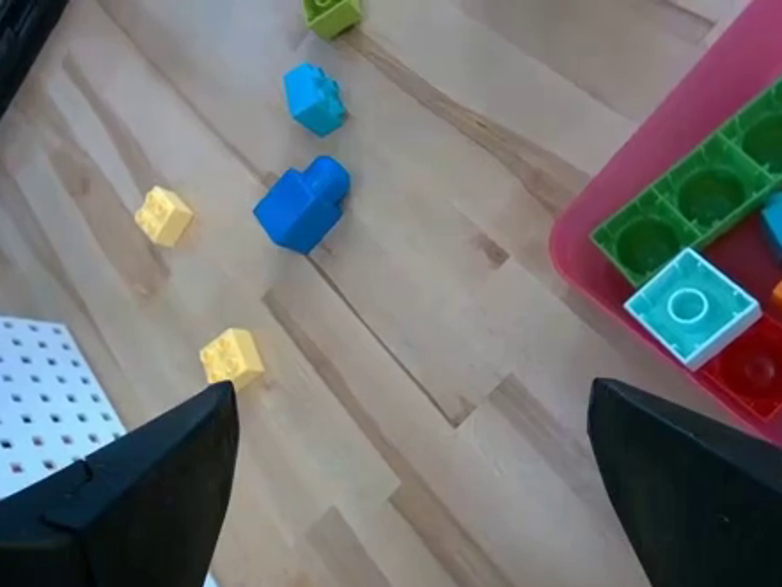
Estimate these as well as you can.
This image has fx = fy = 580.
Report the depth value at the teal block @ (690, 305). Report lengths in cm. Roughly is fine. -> 21
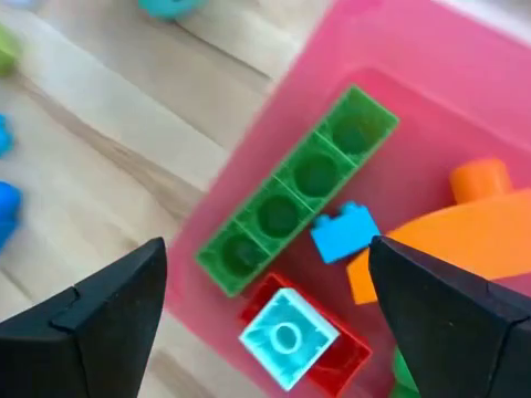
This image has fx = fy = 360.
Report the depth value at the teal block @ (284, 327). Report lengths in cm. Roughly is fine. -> 17
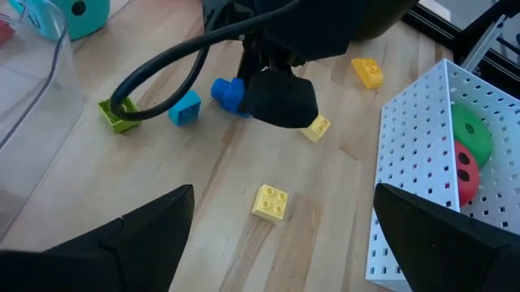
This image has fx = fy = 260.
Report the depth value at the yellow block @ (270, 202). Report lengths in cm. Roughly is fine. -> 29
